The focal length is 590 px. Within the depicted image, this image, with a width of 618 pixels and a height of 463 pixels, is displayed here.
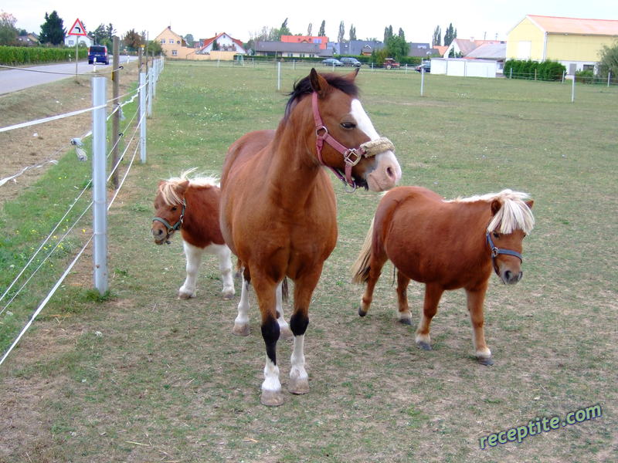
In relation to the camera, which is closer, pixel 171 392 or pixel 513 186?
pixel 171 392

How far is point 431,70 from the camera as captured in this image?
68.1 meters

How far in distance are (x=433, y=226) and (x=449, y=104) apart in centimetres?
2318

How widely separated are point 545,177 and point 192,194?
818 centimetres

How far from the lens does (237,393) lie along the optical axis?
12.9 ft

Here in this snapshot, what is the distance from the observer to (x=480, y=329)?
4.47m

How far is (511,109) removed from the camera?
24.8m

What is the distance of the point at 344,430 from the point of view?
3.51 meters

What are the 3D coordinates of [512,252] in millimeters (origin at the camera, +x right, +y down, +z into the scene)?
(1394, 146, 4043)

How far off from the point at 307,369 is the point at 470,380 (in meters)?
1.17

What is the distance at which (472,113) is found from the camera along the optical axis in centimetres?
2286

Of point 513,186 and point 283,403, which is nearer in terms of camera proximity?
point 283,403

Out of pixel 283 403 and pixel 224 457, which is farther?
pixel 283 403

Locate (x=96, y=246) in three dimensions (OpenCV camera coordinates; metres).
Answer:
(-1.88, 0.13, 5.23)

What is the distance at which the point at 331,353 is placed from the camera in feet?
15.1

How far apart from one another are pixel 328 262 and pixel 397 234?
195 centimetres

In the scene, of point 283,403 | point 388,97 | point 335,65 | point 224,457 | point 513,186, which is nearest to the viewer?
point 224,457

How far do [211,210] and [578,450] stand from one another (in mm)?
3677

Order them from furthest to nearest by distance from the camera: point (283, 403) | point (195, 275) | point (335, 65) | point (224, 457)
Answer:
point (335, 65), point (195, 275), point (283, 403), point (224, 457)

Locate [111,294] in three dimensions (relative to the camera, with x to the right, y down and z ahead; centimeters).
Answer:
(-182, 58, 546)

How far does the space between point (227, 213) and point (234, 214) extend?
0.42m

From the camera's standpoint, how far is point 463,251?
4.33 m

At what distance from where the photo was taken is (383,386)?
407 cm
